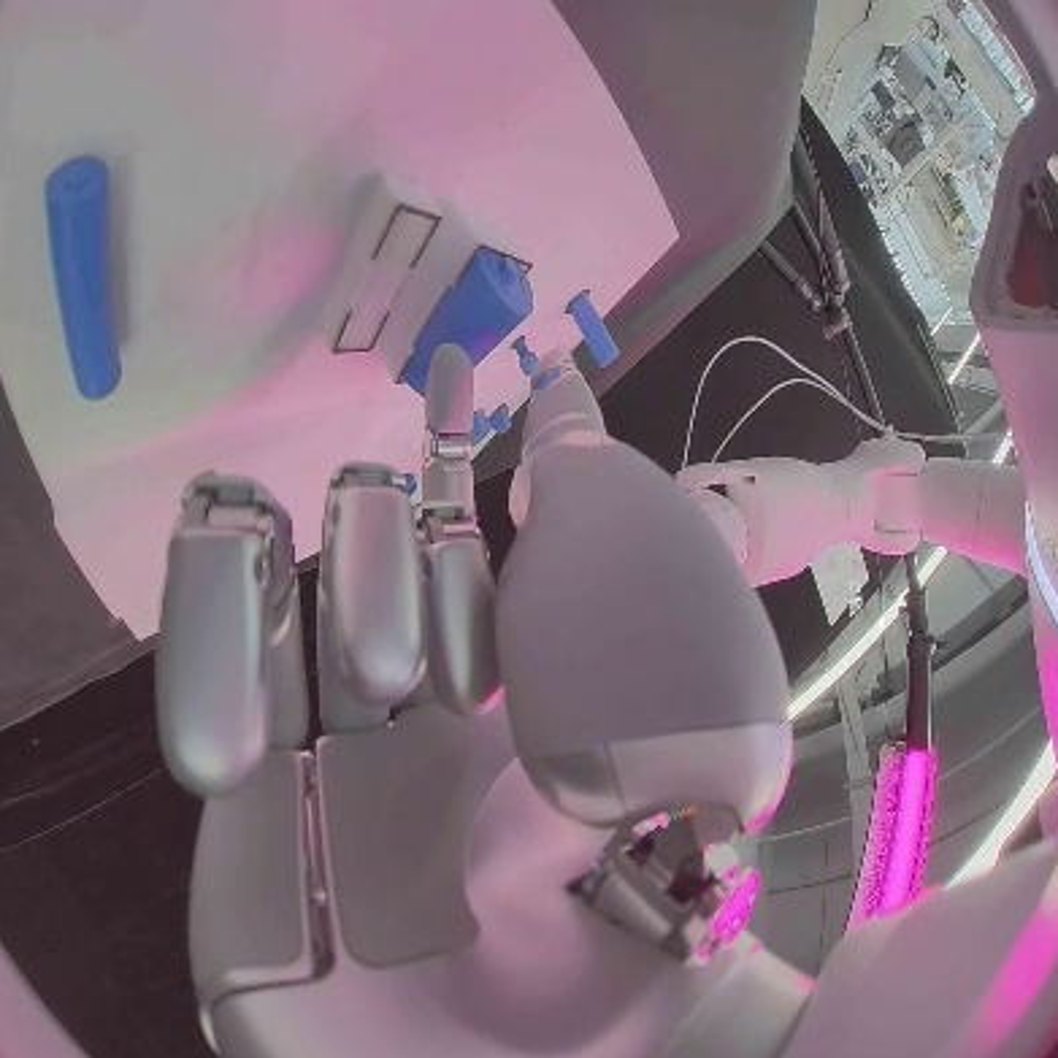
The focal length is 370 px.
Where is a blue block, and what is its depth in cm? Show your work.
Location: (472, 312)
Endpoints: (437, 303), (493, 344)
Apparent span = √((493 − 437)² + (344 − 303)²) = 69 px
Real span ≈ 2.5 cm
Distance = focal length × real span / apparent span = 370 × 2.5 / 69 = 13.4 cm
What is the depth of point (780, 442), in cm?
62.0
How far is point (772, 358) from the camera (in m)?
0.592
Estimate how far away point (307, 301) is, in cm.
11.1
